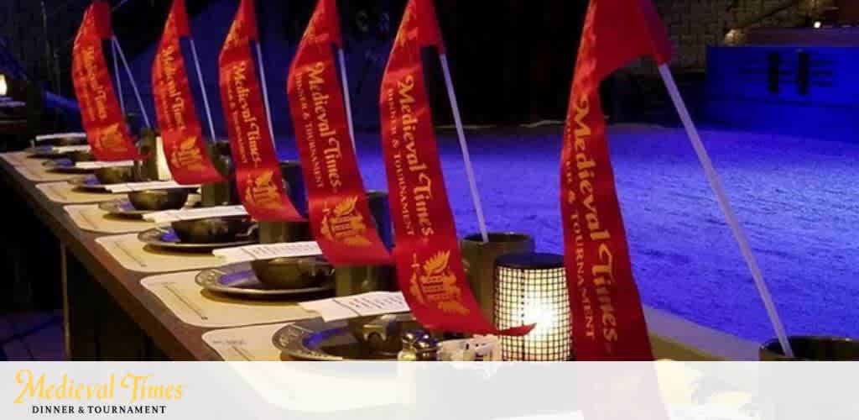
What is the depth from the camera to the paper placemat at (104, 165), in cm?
375.8
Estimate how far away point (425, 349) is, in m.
1.40
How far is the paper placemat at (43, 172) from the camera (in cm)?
406.8
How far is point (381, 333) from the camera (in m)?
1.66
